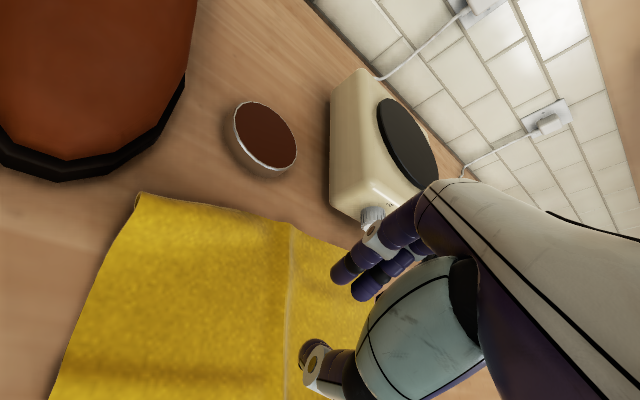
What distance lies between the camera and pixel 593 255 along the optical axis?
0.054m

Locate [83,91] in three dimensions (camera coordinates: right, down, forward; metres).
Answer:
(-0.113, -0.052, 0.145)

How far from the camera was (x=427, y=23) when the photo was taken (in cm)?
51.8

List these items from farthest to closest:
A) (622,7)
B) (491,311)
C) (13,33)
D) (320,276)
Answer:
(622,7) > (320,276) > (13,33) > (491,311)

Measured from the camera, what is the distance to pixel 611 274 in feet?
0.165

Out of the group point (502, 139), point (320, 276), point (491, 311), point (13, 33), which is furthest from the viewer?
point (502, 139)

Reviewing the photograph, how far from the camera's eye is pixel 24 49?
0.135 meters

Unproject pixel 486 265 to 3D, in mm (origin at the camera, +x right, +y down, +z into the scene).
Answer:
(38, 15, 70)

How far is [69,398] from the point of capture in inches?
5.09

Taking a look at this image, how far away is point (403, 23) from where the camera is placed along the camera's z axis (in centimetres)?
51.9

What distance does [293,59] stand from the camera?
0.385 metres

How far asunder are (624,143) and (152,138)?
101.8cm

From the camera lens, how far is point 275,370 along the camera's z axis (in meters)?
0.199

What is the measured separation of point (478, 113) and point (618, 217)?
0.773 meters

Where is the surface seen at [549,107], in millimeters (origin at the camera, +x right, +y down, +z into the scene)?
(491, -198, 649)

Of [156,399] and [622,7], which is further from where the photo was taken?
[622,7]

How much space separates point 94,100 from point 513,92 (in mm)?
720

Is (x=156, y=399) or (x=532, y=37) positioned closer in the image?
(x=156, y=399)

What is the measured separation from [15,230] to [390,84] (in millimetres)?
611

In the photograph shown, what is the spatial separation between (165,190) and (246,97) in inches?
5.32

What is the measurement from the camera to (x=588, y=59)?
1.845ft

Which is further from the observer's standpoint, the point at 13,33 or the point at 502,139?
the point at 502,139

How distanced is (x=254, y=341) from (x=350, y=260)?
9.1cm
